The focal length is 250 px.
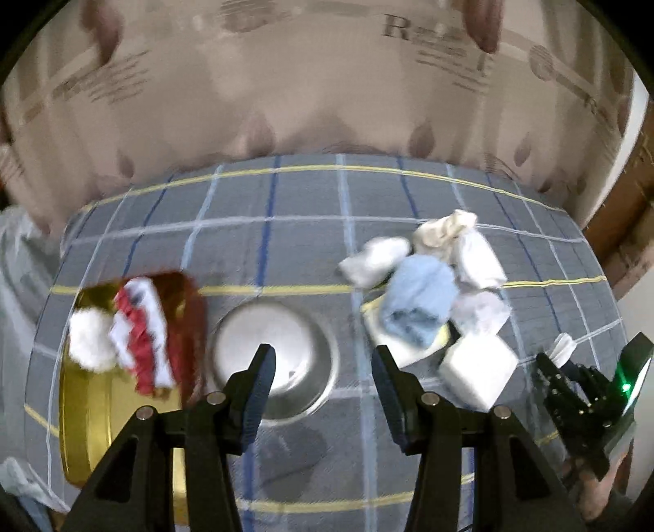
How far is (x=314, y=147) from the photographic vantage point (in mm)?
379

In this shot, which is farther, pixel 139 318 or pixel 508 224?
pixel 508 224

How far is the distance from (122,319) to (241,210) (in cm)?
21.1

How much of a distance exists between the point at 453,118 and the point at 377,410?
0.451 metres

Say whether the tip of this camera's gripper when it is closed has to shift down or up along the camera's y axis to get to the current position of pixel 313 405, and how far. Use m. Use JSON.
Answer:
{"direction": "down", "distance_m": 0.073}

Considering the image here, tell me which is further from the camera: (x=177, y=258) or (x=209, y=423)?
(x=177, y=258)

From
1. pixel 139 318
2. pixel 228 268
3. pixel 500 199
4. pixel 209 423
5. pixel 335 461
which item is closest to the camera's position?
pixel 209 423

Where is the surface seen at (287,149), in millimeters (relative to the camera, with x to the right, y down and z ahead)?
(-59, -222, 376)

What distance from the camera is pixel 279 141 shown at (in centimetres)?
36.3

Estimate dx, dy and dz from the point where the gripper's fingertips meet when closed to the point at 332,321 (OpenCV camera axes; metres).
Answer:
(0.010, 0.005, 0.117)

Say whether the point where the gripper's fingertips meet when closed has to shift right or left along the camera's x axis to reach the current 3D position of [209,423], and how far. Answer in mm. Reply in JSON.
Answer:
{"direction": "left", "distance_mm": 35}

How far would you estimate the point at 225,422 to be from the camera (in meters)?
0.069

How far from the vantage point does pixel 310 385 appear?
191 millimetres

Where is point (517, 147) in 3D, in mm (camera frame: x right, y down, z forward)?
(413, -286, 356)

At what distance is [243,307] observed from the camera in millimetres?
207

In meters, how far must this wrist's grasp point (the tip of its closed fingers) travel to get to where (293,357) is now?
0.065

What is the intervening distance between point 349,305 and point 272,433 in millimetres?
147

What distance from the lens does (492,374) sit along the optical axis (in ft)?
0.619

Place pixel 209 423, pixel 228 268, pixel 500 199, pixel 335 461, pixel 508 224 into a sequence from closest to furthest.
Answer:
pixel 209 423, pixel 335 461, pixel 228 268, pixel 508 224, pixel 500 199

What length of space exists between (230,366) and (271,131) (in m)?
0.350

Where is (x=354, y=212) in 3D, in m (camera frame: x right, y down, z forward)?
(0.042, -0.094, 0.330)

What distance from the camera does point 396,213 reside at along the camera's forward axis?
0.334 meters

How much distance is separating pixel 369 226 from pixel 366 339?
151 mm

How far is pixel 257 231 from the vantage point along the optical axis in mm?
305

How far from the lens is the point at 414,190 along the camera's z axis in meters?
0.363

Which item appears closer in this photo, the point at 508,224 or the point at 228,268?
the point at 228,268
